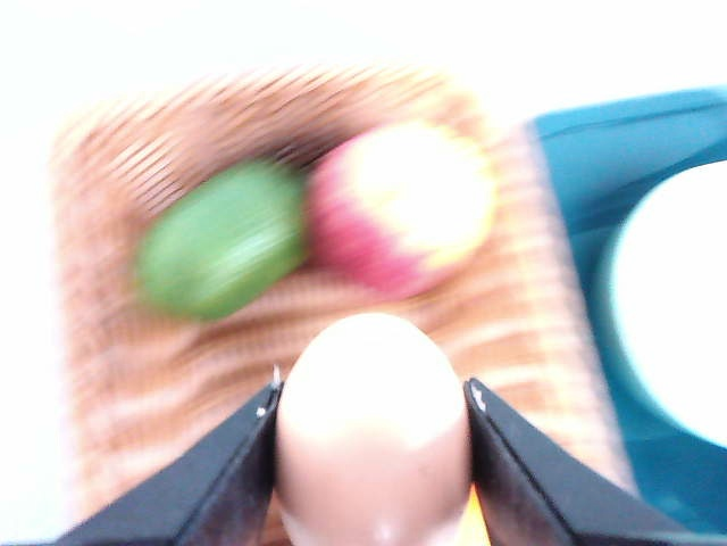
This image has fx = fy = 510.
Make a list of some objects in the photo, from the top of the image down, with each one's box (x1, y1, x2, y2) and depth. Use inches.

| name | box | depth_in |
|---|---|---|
| brown wicker basket | [52, 68, 630, 518] | 9.0 |
| blue plastic bin | [535, 88, 727, 532] | 12.5 |
| red and yellow apple | [308, 122, 495, 298] | 8.2 |
| green avocado | [136, 160, 307, 320] | 8.4 |

